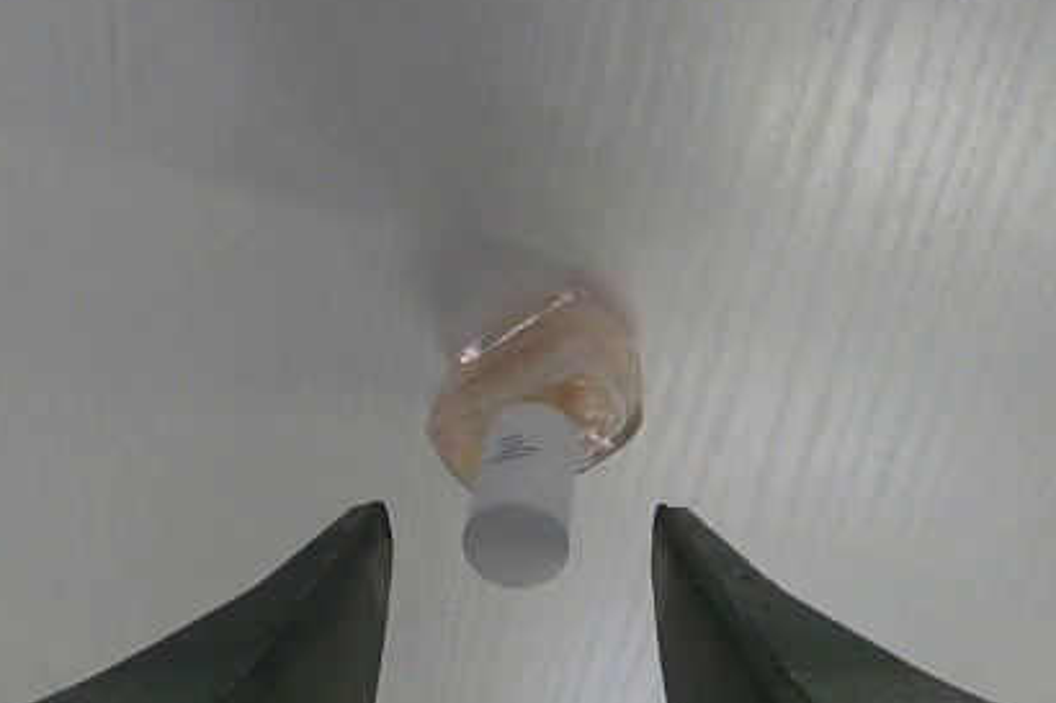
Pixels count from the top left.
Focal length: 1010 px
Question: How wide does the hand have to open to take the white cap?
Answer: 14 mm

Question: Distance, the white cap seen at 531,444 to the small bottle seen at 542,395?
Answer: 13 mm

